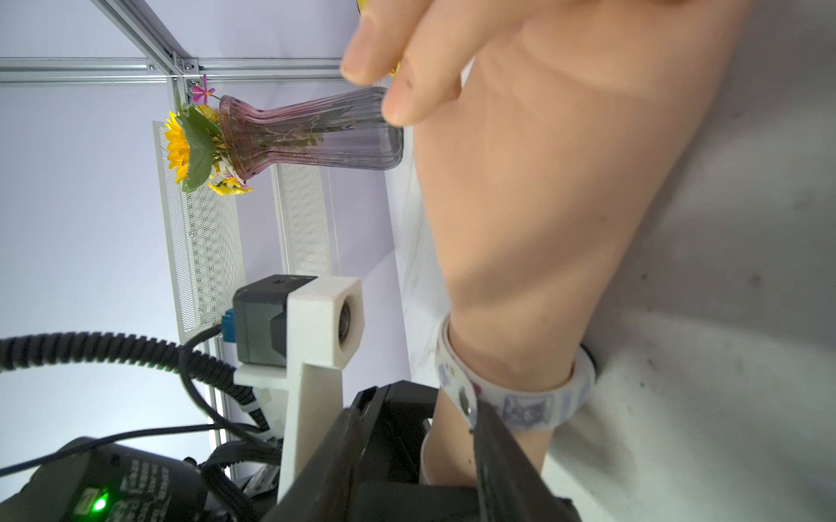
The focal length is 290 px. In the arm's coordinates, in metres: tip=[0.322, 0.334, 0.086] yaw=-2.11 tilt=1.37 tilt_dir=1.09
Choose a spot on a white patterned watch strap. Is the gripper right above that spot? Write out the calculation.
White patterned watch strap: pixel (529, 412)
Where the gripper would land: (605, 384)
Offset right in the image ≈ 0.009 m, ignoring height (the point only appears left of the landing spot because of the viewpoint)
Offset up in the image ≈ 0.009 m, ignoring height (the point only appears below the landing spot because of the viewpoint)
Image right, in the arm's axes = (cos(yaw), sin(yaw)) = (cos(-2.11), sin(-2.11)) = (-0.513, -0.858)
Image up, in the arm's axes = (-sin(yaw), cos(yaw)) = (0.858, -0.513)
Move = offset right × image right + offset up × image up = 0.009 × (-0.513, -0.858) + 0.009 × (0.858, -0.513) = (0.003, -0.012) m
Target = tip + move = (0.322, 0.334) + (0.003, -0.012) = (0.325, 0.322) m
Distance to move = √(0.003² + (-0.012)²) = 0.012 m
Lined up (within 0.02 m)? 0.012 < 0.02, so yes
